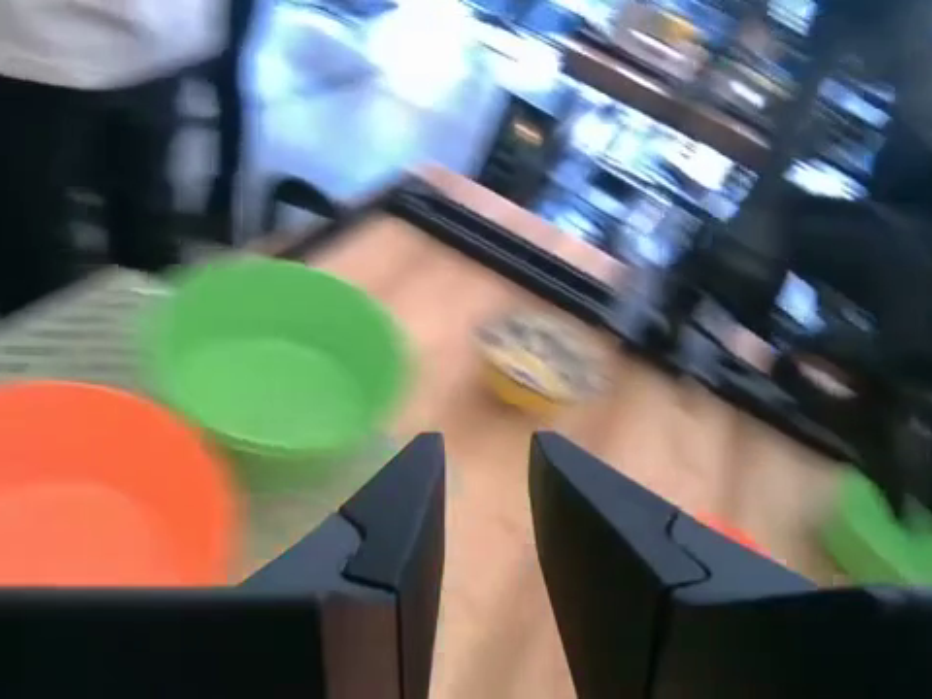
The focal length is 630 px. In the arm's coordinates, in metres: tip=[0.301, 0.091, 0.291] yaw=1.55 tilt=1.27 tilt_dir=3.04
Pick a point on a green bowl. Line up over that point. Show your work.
Green bowl: pixel (276, 360)
Spot straight below the gripper: below the picture
Gap right in the picture ≈ -0.058 m
Gap up in the picture ≈ 0.183 m
Picture right, in the arm's axes = (cos(yaw), sin(yaw)) = (cos(1.55), sin(1.55)) = (0.021, 1.000)
Picture up, in the arm's axes = (-sin(yaw), cos(yaw)) = (-1.000, 0.021)
Move = gap right × picture right + gap up × picture up = -0.058 × (0.021, 1.000) + 0.183 × (-1.000, 0.021) = (-0.184, -0.054) m
Target = tip + move = (0.301, 0.091) + (-0.184, -0.054) = (0.117, 0.037) m
Distance to move = √((-0.184)² + (-0.054)²) = 0.192 m
Lined up before moving (within 0.02 m)? 0.192 ≥ 0.02, so no
